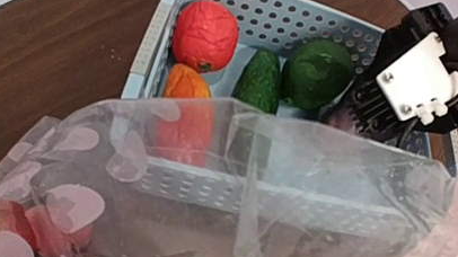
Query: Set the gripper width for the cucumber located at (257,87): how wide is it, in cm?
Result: about 4 cm
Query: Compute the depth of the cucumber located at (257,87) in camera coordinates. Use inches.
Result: about 13 in
